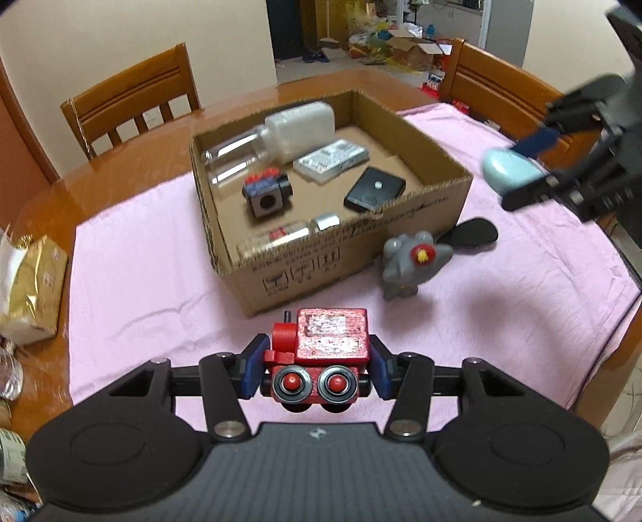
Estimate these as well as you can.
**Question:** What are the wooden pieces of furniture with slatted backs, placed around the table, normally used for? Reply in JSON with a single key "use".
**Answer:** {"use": "sitting on"}

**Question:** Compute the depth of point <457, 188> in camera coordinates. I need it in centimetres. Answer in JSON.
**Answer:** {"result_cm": 25.5}

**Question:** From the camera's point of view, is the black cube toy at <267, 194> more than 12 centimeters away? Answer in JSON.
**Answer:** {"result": true}

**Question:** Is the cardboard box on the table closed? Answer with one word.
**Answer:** No

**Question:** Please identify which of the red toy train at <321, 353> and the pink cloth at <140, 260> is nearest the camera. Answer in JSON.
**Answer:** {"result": "red toy train"}

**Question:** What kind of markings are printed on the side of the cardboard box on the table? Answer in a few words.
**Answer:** Dark text and handling symbols

